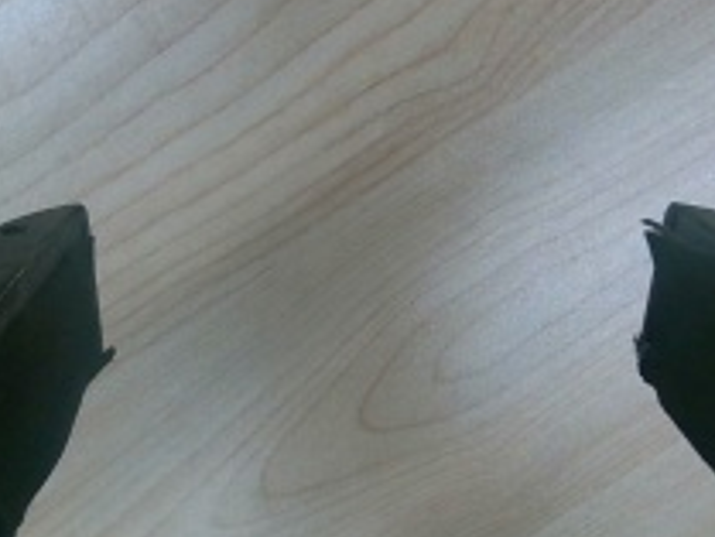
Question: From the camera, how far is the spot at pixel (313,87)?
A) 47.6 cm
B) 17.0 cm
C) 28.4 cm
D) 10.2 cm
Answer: B

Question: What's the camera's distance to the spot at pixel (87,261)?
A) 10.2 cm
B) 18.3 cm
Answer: A

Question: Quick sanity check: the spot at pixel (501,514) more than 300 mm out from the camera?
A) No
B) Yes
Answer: A

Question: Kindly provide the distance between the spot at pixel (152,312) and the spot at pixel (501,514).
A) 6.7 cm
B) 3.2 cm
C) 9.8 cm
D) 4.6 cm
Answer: C

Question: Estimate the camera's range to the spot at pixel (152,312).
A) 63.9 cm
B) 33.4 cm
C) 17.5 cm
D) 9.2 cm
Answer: C

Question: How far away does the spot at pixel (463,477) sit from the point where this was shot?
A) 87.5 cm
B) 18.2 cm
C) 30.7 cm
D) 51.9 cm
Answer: B

